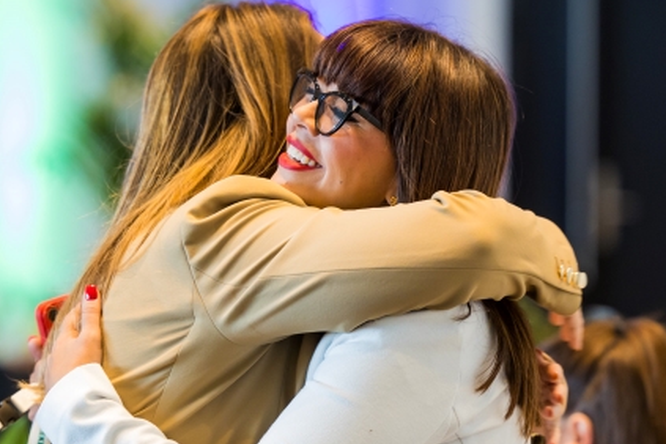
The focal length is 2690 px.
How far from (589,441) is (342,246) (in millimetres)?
1769

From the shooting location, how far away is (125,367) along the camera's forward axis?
9.08 ft

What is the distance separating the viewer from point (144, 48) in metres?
11.9

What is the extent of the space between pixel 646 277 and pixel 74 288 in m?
11.6

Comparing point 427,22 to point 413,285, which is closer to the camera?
point 413,285

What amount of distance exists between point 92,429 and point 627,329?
1861mm

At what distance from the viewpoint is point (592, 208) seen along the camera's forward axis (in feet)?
46.7

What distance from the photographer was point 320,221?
8.50 feet

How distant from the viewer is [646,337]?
14.2 ft

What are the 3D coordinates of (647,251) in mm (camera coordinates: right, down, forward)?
(1670, 155, 14364)

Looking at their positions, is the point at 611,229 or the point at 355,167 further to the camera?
the point at 611,229

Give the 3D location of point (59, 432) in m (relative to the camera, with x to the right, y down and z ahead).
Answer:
(-0.27, 0.21, 2.69)

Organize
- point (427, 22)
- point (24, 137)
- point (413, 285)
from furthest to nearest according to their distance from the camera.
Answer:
1. point (24, 137)
2. point (427, 22)
3. point (413, 285)

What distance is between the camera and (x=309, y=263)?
2.53m

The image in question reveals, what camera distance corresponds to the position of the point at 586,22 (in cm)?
1422

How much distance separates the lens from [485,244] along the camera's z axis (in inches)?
100

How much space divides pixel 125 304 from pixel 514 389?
412 millimetres

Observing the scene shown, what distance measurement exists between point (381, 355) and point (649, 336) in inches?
73.2

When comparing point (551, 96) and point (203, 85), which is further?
point (551, 96)

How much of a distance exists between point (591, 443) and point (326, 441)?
1.78m

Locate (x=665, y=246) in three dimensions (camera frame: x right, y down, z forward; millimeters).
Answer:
(1762, 130, 14367)

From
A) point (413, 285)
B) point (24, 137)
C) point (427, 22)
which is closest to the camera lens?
point (413, 285)

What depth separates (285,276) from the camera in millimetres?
2533
